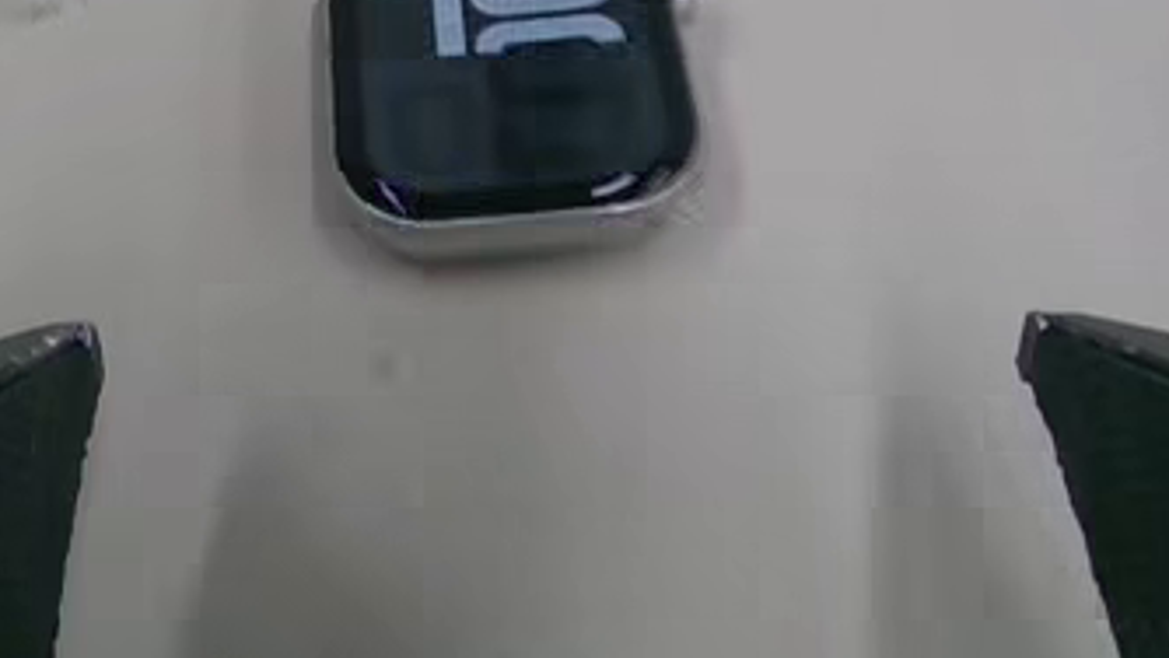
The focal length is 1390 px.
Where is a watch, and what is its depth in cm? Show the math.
Pixel: (505, 71)
Opposite edges: (322, 90), (685, 65)
Size in pixels = √((685 − 322)² + (90 − 65)²) = 364 px
True size ≈ 3.5 cm
Distance from the camera = focal length × true size ÷ size in pixels = 1390 × 3.5 ÷ 364 = 13.4 cm
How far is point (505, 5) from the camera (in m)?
0.135
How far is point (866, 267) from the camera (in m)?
0.136
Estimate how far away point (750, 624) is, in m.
0.119
